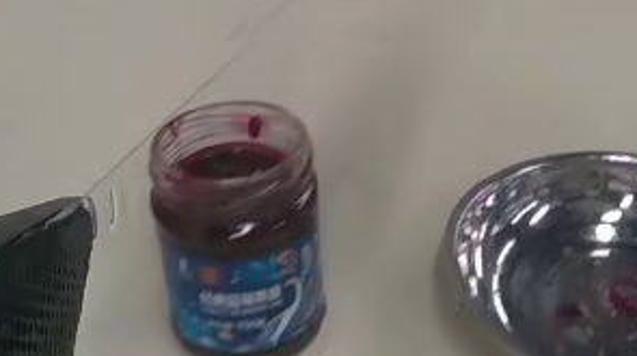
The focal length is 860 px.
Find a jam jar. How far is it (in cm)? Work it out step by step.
Pixel: (234, 197)
Edges: (161, 239), (316, 228)
Size in pixels = √((316 − 161)² + (239 − 228)²) = 155 px
Real size ≈ 4.9 cm
Distance = focal length × real size ÷ size in pixels = 860 × 4.9 ÷ 155 = 27.2 cm
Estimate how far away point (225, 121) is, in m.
0.284
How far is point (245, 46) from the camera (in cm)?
50.5
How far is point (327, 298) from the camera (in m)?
0.318
